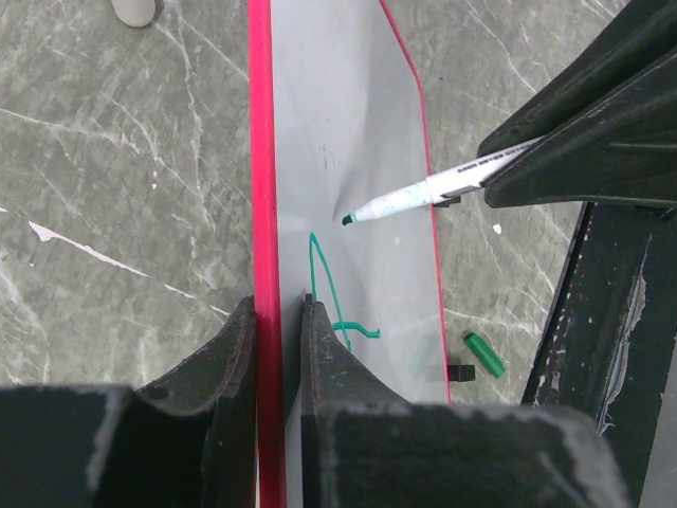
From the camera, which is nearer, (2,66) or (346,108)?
(346,108)

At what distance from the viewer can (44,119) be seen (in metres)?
0.353

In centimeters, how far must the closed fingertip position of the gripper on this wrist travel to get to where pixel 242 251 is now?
23.3

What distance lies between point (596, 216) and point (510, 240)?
9.6 cm

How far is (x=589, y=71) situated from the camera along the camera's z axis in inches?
5.44

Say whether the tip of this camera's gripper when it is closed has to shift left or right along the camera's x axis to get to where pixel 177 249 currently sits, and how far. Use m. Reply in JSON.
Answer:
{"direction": "left", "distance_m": 0.113}

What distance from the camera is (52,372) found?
1.054 feet

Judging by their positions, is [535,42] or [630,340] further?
[535,42]

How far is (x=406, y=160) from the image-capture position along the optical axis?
0.308m

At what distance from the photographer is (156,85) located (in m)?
0.380

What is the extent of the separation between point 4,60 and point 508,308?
1.566ft

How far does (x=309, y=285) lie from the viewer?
0.148 m

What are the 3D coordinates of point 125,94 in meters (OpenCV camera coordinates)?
(-0.180, -0.134, 0.372)

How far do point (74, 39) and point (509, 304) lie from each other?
0.442 metres

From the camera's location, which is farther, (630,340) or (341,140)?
(630,340)

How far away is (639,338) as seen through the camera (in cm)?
43.8

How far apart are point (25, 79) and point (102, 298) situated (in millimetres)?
194

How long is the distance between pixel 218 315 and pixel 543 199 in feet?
0.880

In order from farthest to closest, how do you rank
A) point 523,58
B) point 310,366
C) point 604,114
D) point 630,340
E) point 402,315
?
point 523,58, point 630,340, point 402,315, point 604,114, point 310,366

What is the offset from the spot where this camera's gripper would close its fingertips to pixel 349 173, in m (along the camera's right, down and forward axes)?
(0.021, -0.053, 0.049)

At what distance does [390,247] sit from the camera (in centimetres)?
24.7

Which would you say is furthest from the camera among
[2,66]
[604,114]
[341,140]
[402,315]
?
[2,66]

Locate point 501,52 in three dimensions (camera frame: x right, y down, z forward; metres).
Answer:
(0.163, -0.202, 0.469)

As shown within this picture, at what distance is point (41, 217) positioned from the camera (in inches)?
13.34

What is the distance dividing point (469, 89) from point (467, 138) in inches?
2.02

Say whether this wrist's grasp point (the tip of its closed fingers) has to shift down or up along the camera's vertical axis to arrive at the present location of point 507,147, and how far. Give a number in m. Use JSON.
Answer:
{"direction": "up", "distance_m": 0.054}

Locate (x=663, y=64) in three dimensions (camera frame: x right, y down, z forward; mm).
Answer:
(83, -49, 122)
